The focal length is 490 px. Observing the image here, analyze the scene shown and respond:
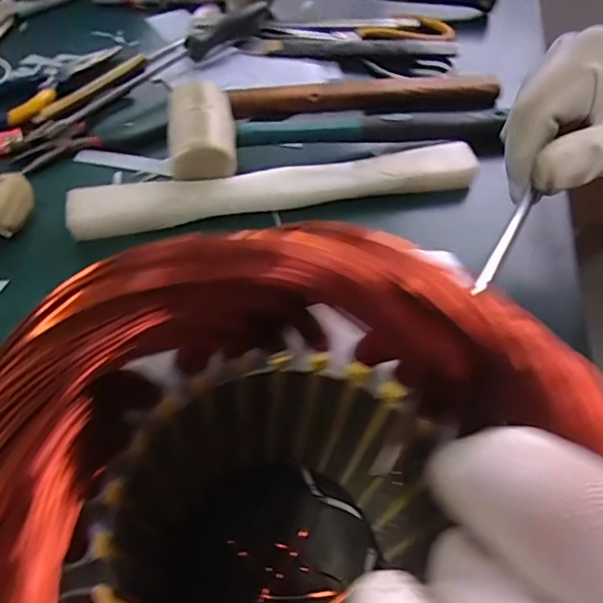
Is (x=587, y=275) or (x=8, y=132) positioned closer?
(x=8, y=132)

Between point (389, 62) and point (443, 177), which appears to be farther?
point (389, 62)

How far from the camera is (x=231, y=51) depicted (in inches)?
18.51

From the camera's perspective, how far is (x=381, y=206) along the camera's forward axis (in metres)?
0.378

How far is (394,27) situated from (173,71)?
8.93 inches

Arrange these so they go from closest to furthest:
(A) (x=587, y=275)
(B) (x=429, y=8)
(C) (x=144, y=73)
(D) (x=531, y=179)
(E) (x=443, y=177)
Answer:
(D) (x=531, y=179) < (E) (x=443, y=177) < (C) (x=144, y=73) < (B) (x=429, y=8) < (A) (x=587, y=275)

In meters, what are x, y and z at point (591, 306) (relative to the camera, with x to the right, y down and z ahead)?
(0.755, 0.014, 1.272)

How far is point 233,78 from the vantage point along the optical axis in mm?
456

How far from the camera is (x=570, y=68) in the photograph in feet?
0.729

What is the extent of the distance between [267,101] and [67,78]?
0.184 m

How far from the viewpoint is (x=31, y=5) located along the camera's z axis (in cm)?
49.4

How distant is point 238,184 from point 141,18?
29.5cm

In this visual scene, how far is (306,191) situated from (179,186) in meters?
0.090

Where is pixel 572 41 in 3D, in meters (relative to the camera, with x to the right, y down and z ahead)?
(0.127, -0.122, 0.229)

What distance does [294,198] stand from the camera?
0.356 meters

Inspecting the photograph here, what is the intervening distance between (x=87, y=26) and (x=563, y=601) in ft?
1.956

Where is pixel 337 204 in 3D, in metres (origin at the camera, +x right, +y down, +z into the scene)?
(0.027, -0.073, 0.368)

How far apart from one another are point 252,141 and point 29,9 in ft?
1.038

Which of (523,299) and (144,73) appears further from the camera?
(144,73)

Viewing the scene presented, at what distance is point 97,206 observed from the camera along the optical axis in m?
0.332

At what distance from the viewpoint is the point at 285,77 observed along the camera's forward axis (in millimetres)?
457

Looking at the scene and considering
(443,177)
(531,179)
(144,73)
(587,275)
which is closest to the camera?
(531,179)

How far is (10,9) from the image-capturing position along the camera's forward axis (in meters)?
0.489
